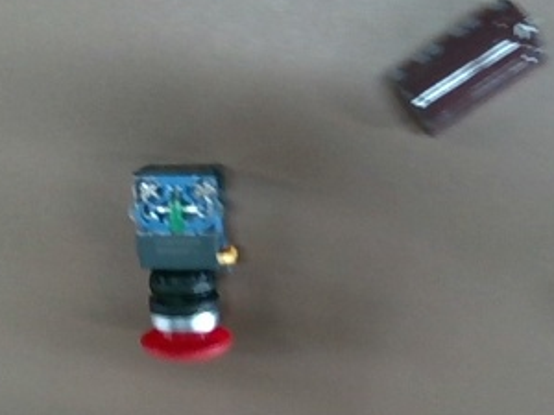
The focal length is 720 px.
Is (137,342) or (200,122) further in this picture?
(137,342)

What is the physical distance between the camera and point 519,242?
1.001ft

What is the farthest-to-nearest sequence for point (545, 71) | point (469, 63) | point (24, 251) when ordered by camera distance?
point (24, 251), point (545, 71), point (469, 63)

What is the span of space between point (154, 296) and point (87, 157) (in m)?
0.065

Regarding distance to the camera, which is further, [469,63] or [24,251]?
[24,251]

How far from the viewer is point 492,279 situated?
309 millimetres

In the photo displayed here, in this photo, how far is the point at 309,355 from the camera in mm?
320

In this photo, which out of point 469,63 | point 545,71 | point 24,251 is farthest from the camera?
point 24,251

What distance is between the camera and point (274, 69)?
11.48 inches

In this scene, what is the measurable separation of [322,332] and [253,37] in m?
0.130

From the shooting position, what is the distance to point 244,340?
31.9 centimetres

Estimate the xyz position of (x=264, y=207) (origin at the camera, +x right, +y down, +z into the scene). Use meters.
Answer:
(-0.005, 0.000, 0.305)

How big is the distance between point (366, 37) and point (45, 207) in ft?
0.501

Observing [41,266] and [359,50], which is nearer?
[359,50]

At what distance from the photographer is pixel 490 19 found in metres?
0.268

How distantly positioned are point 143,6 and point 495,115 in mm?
148

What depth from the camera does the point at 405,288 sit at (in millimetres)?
311

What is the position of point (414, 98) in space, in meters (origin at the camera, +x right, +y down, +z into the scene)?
(0.051, -0.040, 0.271)

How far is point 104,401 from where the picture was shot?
12.92 inches

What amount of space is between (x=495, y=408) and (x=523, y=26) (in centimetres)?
16.8

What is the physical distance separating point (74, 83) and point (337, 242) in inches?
5.04

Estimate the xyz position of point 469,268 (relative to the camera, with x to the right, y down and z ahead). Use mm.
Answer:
(83, 26, 308)

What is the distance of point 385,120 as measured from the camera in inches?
11.61
